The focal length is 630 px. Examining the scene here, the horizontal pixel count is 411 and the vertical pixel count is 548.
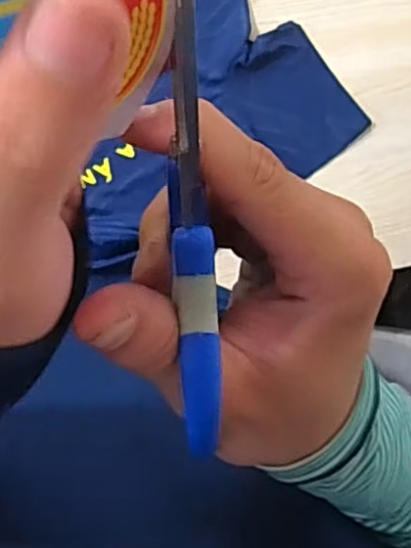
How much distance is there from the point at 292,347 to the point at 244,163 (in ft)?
0.190

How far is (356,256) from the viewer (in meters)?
0.177

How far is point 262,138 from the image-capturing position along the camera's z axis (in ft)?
2.356

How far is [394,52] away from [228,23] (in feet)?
0.685

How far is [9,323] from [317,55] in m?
0.672

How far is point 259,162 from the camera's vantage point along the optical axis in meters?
0.168

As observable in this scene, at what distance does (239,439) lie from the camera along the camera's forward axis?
0.209 metres

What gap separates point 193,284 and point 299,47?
62.2 centimetres

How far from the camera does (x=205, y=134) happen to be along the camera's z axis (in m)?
0.160

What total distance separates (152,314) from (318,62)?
63.3 centimetres

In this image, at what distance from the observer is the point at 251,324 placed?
0.195 metres

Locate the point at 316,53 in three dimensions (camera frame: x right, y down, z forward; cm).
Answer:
(13.3, -26.4, 72.0)

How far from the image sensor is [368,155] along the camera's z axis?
744 mm

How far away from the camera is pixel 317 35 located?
72.3cm

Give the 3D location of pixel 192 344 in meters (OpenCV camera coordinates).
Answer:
(-0.004, 0.017, 0.169)

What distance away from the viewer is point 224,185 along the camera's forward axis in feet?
0.546

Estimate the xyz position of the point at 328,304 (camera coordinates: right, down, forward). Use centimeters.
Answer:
(3.4, 0.7, 18.5)
